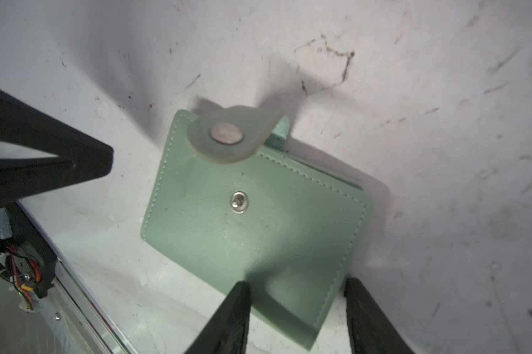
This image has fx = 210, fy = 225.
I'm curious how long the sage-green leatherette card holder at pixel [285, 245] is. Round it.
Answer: Roughly 4 inches.
